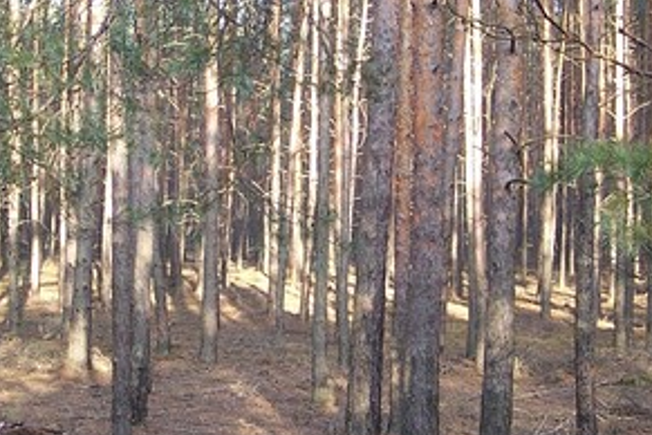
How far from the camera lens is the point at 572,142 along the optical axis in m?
6.81

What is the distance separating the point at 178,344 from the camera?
23218mm

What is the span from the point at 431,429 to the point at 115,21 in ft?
17.9

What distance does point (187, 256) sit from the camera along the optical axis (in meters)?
40.8

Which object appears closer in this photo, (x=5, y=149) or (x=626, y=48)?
(x=5, y=149)

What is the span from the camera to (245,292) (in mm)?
30392

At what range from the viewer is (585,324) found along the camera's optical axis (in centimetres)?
1381

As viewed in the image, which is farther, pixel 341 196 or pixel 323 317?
pixel 341 196

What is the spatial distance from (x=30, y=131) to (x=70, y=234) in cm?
1455

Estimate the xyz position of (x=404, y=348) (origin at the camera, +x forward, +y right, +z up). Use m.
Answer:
(12.63, 0.86, -1.46)

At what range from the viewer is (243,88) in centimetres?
756

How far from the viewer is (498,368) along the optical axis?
9196mm

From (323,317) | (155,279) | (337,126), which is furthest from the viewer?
(155,279)

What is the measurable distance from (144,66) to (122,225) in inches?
184

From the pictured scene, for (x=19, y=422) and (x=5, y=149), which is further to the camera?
(x=19, y=422)

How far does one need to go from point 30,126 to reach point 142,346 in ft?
30.4

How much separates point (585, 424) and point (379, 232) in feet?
11.6

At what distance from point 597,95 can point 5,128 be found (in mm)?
10619

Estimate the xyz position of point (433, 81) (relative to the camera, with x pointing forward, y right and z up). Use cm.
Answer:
(1101, 104, 133)

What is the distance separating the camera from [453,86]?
16.8 m

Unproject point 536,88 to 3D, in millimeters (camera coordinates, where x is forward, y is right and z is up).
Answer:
(31849, 5898, 3640)

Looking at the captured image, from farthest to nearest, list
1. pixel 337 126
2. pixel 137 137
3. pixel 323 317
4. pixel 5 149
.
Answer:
pixel 337 126
pixel 323 317
pixel 137 137
pixel 5 149

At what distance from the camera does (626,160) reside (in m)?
5.68
